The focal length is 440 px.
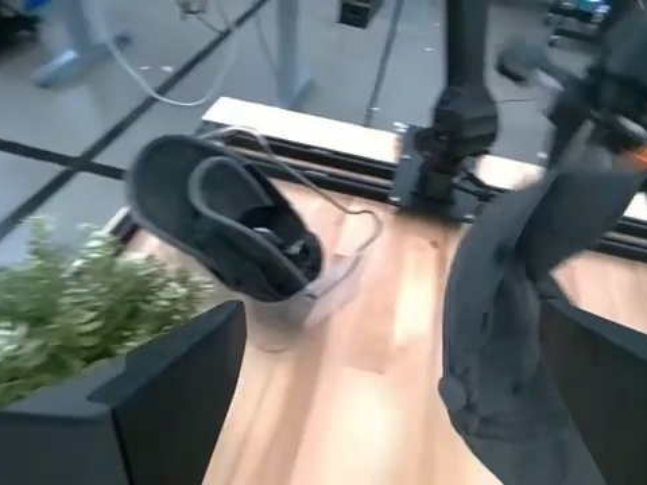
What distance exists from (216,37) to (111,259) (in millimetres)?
3165

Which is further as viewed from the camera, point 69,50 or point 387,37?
point 387,37

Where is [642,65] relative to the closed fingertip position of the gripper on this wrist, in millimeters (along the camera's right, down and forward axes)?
(193, -138, 164)

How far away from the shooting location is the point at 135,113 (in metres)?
2.359

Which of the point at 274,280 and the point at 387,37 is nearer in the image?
the point at 274,280

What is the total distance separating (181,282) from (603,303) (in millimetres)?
525

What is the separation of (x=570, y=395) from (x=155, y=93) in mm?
2744

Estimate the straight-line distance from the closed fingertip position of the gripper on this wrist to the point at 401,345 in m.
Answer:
0.397

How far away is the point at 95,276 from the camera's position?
0.277 metres

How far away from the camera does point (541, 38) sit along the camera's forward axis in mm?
3354

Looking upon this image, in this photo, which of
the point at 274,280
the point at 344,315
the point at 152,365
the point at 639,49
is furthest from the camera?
the point at 344,315

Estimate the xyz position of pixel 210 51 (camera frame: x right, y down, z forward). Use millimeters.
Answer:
(-725, -1239, 2896)

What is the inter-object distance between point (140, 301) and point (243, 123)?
0.522 metres

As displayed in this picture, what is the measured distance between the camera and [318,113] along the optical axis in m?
2.477

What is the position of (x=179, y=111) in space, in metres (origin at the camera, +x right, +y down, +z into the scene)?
(-0.764, -0.704, 2.402)

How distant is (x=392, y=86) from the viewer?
108.89 inches

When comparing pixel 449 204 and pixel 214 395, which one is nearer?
pixel 214 395

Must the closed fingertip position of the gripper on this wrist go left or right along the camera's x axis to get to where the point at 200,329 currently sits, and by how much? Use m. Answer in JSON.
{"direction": "left", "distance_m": 0.043}

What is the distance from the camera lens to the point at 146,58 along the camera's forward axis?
277.7 cm

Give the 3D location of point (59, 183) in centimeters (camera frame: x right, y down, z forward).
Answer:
(-112.2, -25.0, 194.5)

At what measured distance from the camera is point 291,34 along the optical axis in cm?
219.1

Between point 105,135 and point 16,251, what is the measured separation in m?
0.774

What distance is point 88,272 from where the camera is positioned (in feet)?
0.914

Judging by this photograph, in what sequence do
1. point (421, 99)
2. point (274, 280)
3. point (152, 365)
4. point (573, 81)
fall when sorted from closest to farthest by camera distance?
1. point (152, 365)
2. point (573, 81)
3. point (274, 280)
4. point (421, 99)

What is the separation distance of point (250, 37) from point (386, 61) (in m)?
0.965

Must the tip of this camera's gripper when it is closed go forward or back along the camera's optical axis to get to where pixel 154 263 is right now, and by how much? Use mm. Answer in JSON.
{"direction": "forward", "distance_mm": 204}

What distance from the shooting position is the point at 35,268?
284 millimetres
